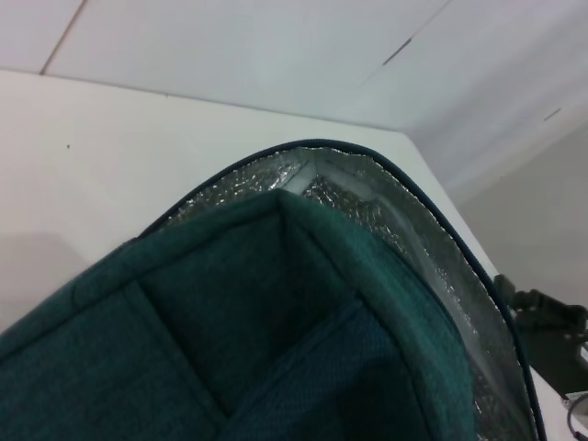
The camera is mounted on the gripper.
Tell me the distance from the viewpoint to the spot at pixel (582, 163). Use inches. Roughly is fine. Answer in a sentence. Looking through the camera, the spot at pixel (582, 163) is about 56 in away.
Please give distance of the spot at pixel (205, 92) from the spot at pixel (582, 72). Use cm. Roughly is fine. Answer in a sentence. The real-world distance between the spot at pixel (205, 92) and the spot at pixel (582, 72) is approximately 78 cm.
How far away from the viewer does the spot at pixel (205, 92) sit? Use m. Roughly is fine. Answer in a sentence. From the lens, the spot at pixel (205, 92) is about 0.56 m away.
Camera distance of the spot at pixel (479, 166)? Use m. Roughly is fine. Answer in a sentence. Relative to the camera, the spot at pixel (479, 166) sits at a depth of 1.32 m.
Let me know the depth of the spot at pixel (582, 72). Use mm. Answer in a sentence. The estimated depth of the spot at pixel (582, 72) from the camera is 1022 mm.
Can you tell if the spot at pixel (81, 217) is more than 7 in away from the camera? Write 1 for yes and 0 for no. 1
